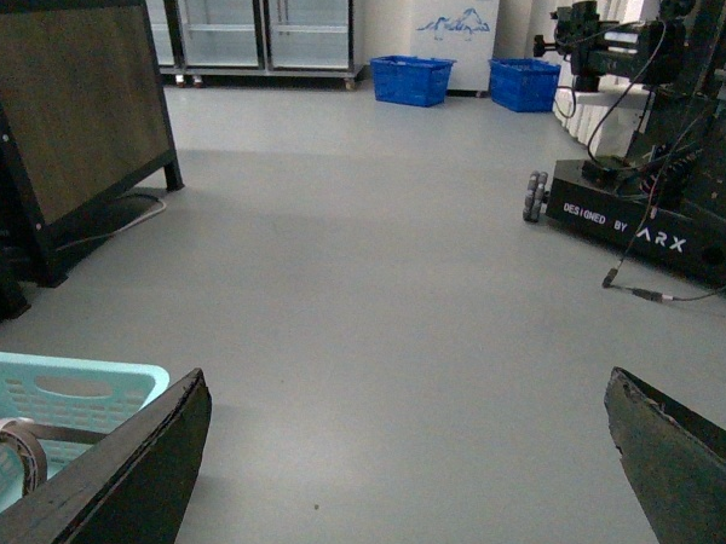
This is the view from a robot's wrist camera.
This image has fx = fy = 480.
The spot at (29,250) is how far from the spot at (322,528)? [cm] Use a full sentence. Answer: A string stretched from the spot at (322,528) to the spot at (29,250) would measure 89.2 centimetres.
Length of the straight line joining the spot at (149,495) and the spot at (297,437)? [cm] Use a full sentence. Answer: The spot at (149,495) and the spot at (297,437) sit about 74.0 centimetres from each other.
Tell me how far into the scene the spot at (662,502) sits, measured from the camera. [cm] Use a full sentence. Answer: Measured from the camera, the spot at (662,502) is 8.3 centimetres away.
